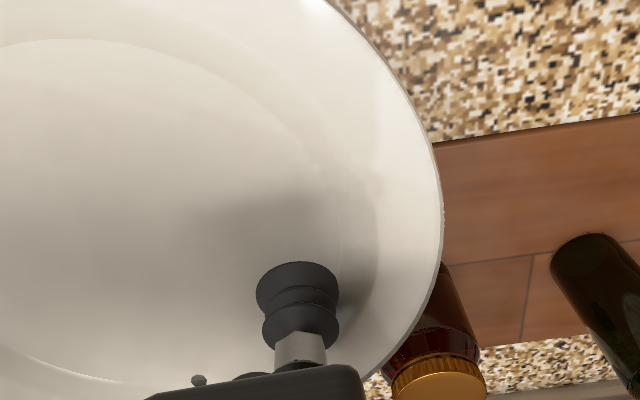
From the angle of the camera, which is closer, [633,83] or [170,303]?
[170,303]

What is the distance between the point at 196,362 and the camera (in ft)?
0.483

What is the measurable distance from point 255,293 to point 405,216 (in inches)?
1.91

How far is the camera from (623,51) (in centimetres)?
28.6

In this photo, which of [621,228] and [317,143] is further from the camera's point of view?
[621,228]

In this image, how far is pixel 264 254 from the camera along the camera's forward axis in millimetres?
124

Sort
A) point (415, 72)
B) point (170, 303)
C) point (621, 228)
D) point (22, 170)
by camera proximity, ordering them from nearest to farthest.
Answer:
point (22, 170) < point (170, 303) < point (415, 72) < point (621, 228)

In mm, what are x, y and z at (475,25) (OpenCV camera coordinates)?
(90, -101, 273)

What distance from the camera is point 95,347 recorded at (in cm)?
14.1

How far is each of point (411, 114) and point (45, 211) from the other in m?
0.089

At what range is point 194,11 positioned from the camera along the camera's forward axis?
0.085 meters

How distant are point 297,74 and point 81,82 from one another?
45mm

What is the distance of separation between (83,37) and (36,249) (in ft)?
0.194

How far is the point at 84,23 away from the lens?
3.47 inches

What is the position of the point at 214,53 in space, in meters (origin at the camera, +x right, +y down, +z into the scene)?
(-0.021, -0.028, 0.091)

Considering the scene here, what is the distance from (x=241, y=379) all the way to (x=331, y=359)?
3.19 inches

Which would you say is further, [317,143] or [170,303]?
[170,303]

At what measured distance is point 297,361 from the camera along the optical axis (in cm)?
10.6

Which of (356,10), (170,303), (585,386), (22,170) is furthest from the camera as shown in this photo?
(585,386)

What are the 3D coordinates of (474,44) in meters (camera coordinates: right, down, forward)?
(0.092, -0.092, 0.279)

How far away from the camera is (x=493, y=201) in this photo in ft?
1.109

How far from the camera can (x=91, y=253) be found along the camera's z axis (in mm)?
122

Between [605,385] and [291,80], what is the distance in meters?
0.521
